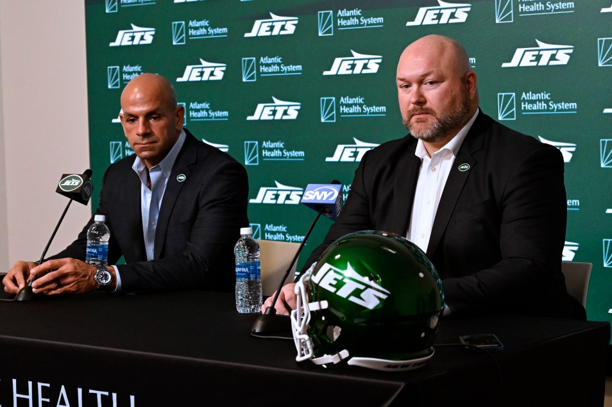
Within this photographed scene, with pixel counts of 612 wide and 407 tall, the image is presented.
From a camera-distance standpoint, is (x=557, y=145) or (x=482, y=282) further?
(x=557, y=145)

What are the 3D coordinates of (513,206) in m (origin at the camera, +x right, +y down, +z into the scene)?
(0.61, 0.01, 2.18)

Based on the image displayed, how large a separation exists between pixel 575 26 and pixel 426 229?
1.87m

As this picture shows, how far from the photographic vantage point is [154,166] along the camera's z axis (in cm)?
292

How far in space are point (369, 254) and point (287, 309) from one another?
0.62m

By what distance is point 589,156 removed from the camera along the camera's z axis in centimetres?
370

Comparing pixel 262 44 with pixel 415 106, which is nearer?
pixel 415 106

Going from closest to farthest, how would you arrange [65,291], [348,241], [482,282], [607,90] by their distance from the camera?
[348,241]
[482,282]
[65,291]
[607,90]

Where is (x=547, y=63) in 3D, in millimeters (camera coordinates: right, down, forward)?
(1237, -720, 3795)

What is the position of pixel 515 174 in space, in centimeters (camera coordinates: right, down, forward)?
(63, -9, 222)

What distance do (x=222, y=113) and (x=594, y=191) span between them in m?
2.29

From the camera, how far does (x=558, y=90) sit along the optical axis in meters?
3.77

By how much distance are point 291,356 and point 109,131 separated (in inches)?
155

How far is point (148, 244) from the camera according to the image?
2.89 m

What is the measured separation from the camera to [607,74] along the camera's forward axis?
3635 millimetres

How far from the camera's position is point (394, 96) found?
166 inches

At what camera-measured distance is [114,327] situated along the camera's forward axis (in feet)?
6.01

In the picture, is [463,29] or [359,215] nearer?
[359,215]

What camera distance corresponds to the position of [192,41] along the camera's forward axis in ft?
15.8

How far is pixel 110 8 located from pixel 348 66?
1.84 metres

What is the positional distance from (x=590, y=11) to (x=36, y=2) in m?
3.83

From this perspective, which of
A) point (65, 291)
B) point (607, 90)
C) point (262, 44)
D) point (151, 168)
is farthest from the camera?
point (262, 44)

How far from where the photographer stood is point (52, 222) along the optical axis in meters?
5.45
